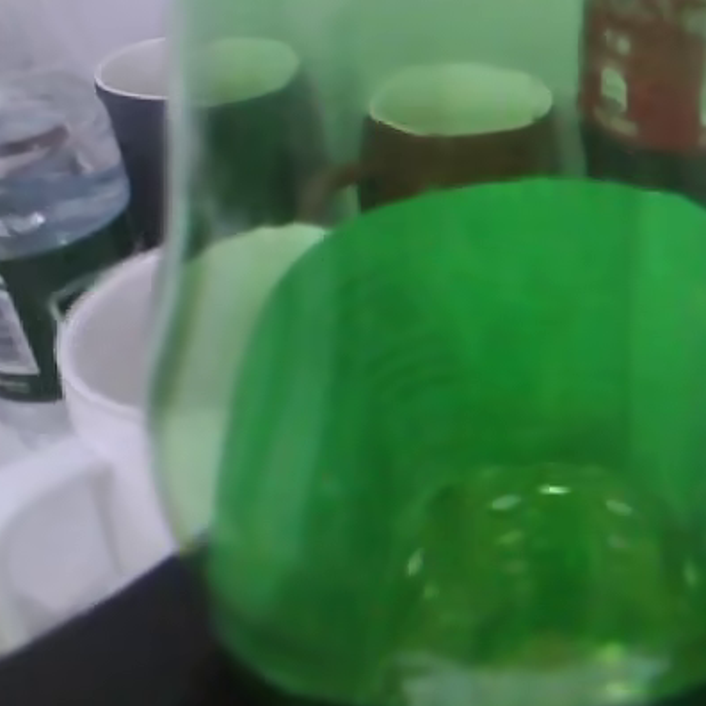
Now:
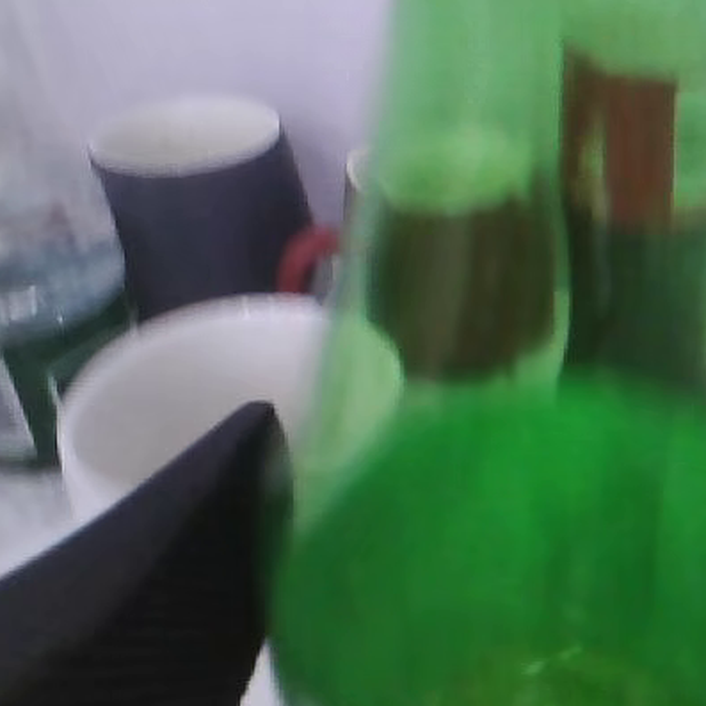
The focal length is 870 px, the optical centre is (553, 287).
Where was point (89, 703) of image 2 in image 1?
on the gripper
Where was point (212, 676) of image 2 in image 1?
on the gripper
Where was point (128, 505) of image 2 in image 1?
on the gripper
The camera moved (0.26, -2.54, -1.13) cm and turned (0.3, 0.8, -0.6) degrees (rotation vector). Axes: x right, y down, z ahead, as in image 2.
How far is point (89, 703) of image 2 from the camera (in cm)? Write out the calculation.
In image 1: it moves with the camera, so can't triangulate
Depth ≈ 7.0 cm
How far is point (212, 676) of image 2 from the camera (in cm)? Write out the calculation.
In image 1: it moves with the camera, so can't triangulate
Depth ≈ 9.6 cm
